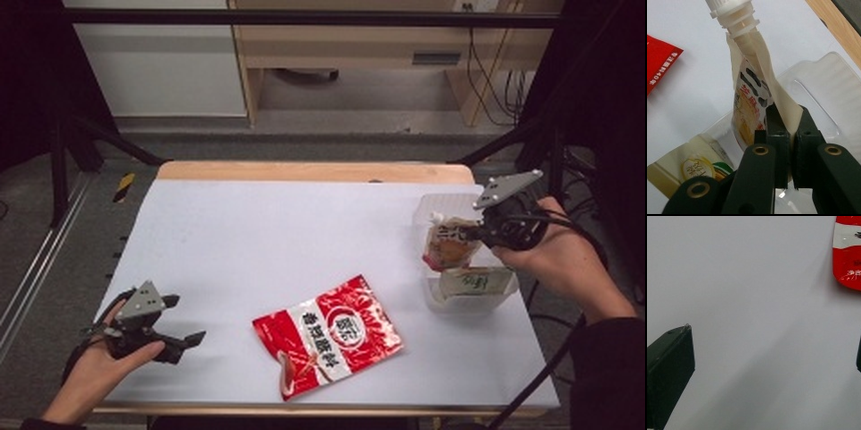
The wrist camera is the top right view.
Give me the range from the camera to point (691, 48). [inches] About 12.0 in
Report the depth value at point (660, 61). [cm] About 26.9 cm
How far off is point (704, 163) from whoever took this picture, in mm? About 140 mm
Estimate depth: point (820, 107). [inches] About 12.7 in
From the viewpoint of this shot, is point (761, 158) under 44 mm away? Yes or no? No
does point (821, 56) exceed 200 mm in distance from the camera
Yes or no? Yes
